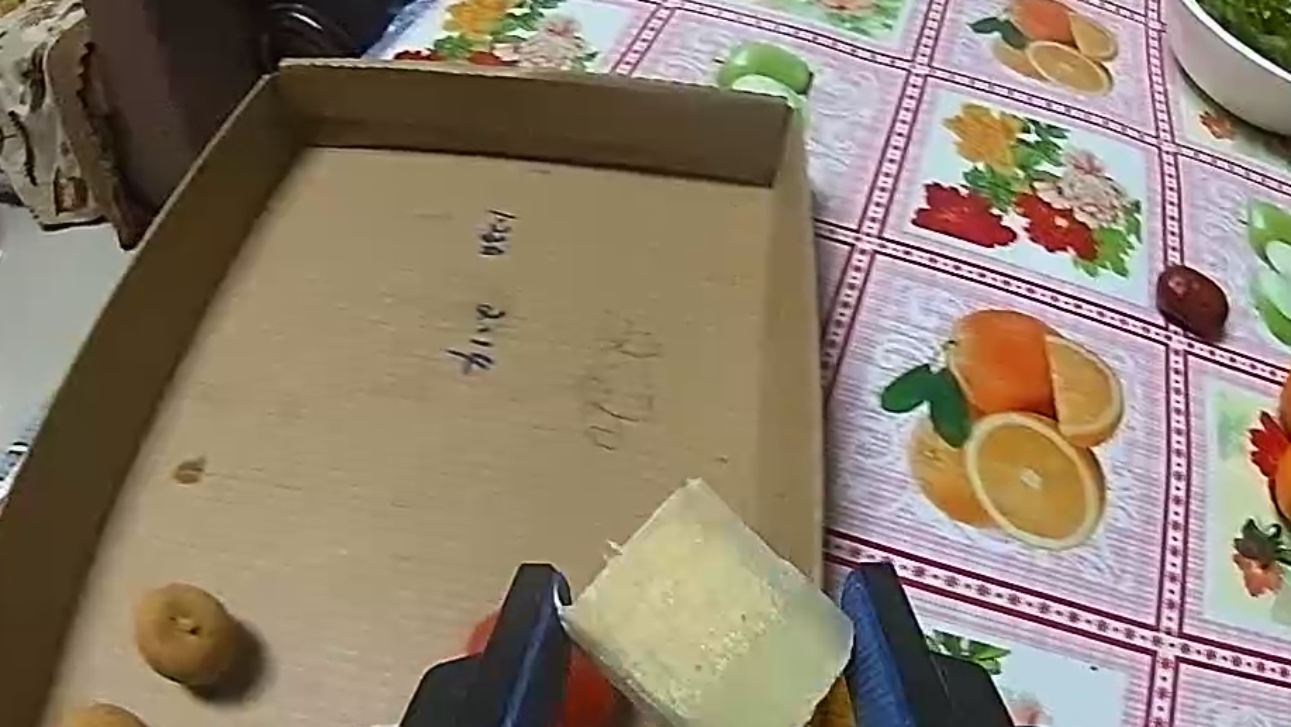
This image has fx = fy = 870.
The pale yellow fruit chunk is approximately 33 millimeters in width.
Looking through the camera, the desk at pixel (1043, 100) is about 373 millimeters away.
Comparing how far the pale yellow fruit chunk and the cardboard tray are from the camera, the farther is the cardboard tray.
